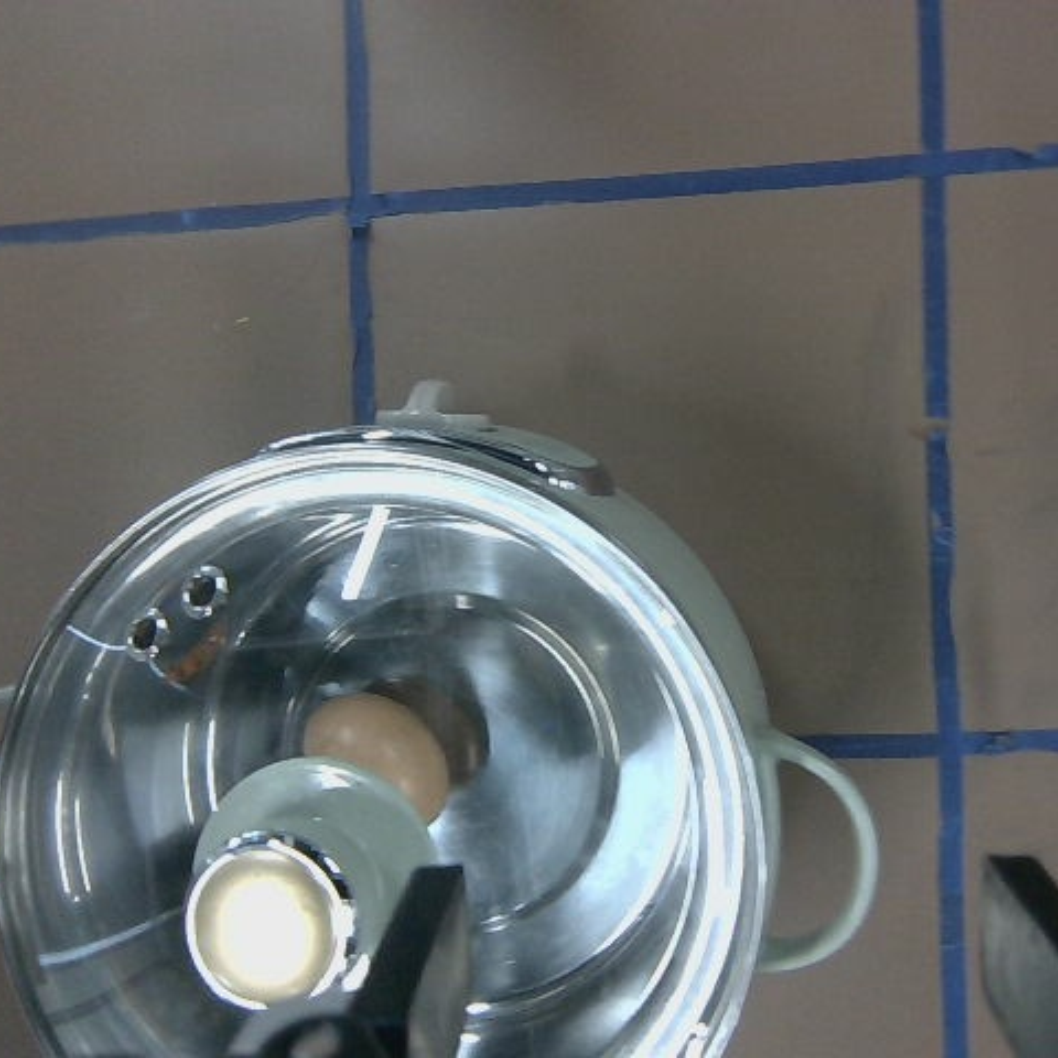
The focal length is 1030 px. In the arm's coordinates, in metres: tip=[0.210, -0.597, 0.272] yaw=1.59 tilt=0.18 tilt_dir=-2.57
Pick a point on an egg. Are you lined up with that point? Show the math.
Egg: at (371, 732)
Going straight down, the gripper lands at: (734, 746)
Offset right in the image ≈ -0.130 m
Offset up in the image ≈ -0.003 m
Image right, in the arm's axes = (cos(yaw), sin(yaw)) = (cos(1.59), sin(1.59)) = (-0.019, 1.000)
Image up, in the arm's axes = (-sin(yaw), cos(yaw)) = (-1.000, -0.019)
Move = offset right × image right + offset up × image up = -0.130 × (-0.019, 1.000) + (-0.003) × (-1.000, -0.019) = (0.005, -0.130) m
New position = tip + move = (0.210, -0.597) + (0.005, -0.130) = (0.215, -0.727) m
Length of the move = √(0.005² + (-0.130)²) = 0.130 m
Lined up (within 0.02 m)? 0.130 ≥ 0.02, so no
